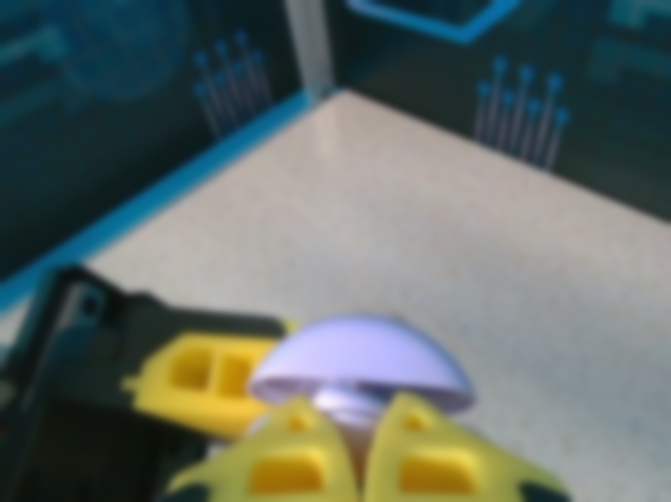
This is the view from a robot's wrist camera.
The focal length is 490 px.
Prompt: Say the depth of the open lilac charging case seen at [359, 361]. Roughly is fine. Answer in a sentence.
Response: The depth is 9 centimeters.

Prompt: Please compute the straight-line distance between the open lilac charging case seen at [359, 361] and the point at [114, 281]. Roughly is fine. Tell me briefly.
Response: About 59 centimeters, straight-line.

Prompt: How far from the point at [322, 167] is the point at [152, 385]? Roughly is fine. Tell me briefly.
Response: Best guess: 61 centimeters.

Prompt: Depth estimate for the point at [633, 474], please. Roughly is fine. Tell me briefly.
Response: 39 centimeters from the camera.

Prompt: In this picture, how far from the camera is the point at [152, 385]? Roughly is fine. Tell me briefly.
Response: Roughly 11 centimeters.

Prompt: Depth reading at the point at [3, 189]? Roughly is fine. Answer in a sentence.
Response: The point at [3, 189] sits about 60 centimeters away.

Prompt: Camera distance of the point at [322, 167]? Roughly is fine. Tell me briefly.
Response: About 71 centimeters from the camera.

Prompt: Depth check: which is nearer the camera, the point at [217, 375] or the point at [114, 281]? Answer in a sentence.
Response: It's the point at [217, 375].

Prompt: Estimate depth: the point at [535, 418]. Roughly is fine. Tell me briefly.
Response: Looks like 43 centimeters.

